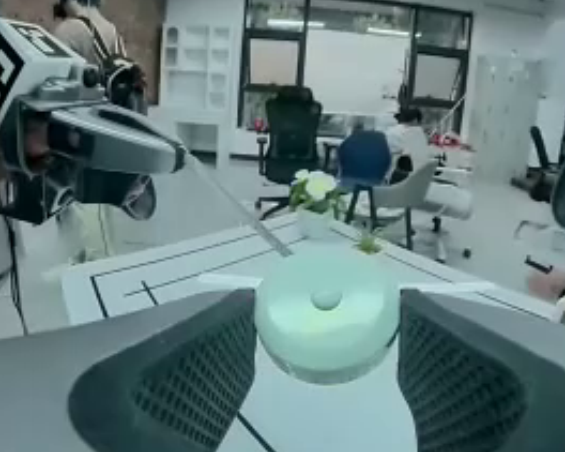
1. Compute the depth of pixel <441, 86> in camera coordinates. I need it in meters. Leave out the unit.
4.011
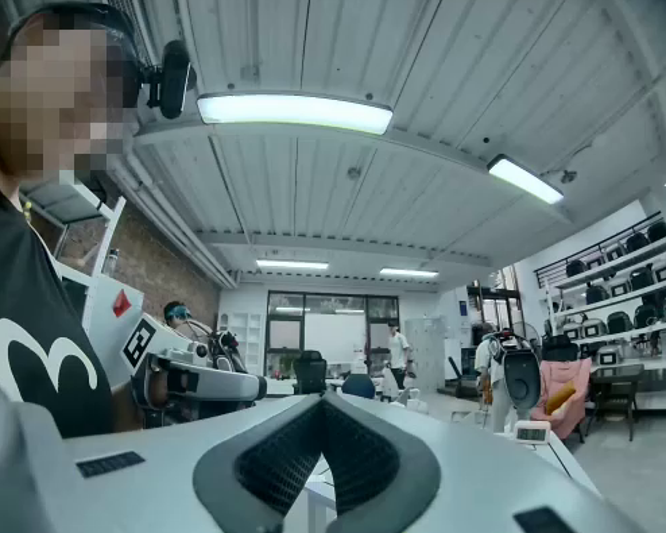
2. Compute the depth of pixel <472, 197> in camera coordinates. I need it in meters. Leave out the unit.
2.324
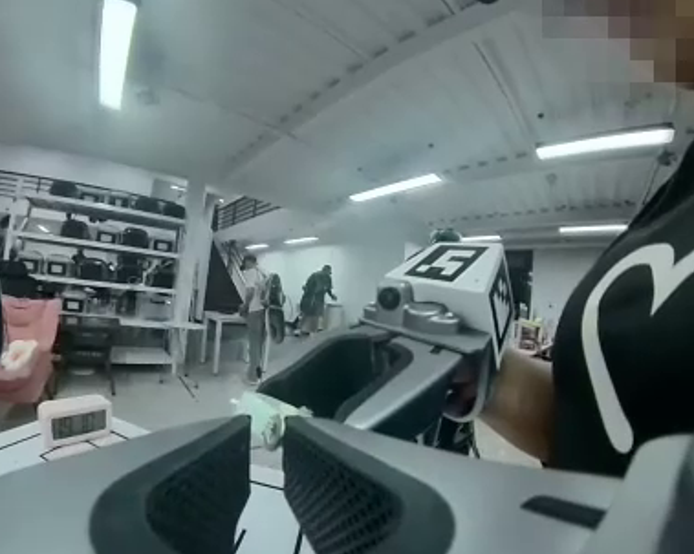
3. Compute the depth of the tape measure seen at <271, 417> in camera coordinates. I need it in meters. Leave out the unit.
0.113
